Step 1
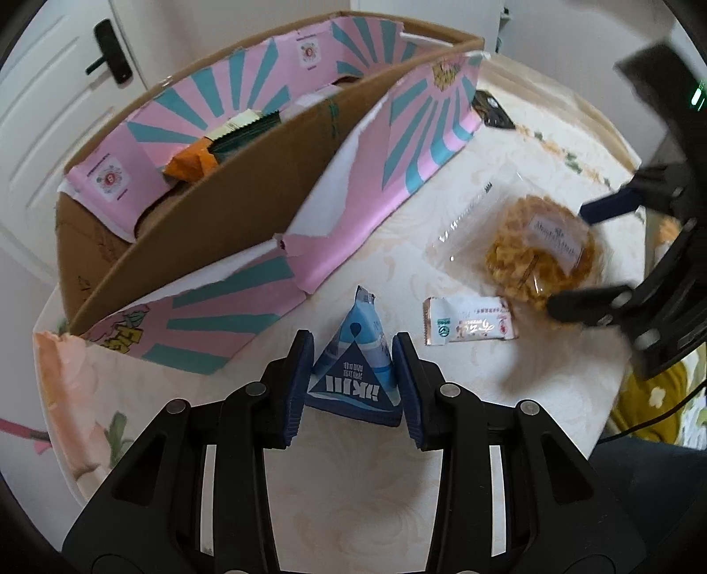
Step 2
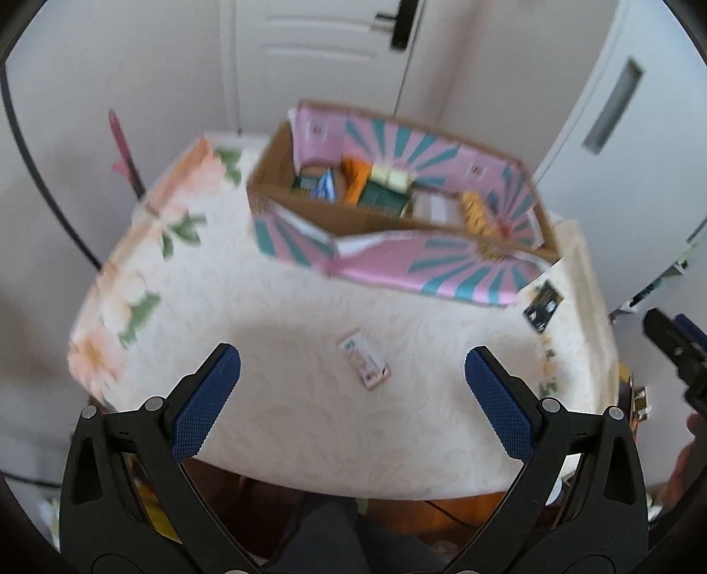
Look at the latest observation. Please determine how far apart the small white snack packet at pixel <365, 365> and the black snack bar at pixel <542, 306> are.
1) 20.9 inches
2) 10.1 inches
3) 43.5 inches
2)
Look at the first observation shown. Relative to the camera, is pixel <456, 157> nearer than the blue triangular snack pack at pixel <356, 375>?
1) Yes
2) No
2)
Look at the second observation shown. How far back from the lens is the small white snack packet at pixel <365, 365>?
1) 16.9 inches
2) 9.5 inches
2)
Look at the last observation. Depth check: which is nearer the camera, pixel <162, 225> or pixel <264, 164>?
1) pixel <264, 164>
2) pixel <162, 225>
1)
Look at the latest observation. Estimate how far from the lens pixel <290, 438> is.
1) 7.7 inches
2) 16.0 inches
1)
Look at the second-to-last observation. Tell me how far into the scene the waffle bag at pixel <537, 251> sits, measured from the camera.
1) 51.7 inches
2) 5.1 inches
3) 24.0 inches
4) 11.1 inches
2)
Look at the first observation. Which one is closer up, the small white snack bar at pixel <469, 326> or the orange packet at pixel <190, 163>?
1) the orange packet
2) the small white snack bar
2)
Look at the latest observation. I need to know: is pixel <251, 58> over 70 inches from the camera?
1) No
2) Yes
1)
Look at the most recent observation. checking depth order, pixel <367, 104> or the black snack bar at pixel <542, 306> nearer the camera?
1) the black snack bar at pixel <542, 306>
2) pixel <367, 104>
1)
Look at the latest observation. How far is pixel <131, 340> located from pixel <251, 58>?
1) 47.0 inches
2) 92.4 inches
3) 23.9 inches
1)
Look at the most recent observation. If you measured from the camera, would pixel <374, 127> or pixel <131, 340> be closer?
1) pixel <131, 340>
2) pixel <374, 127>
1)
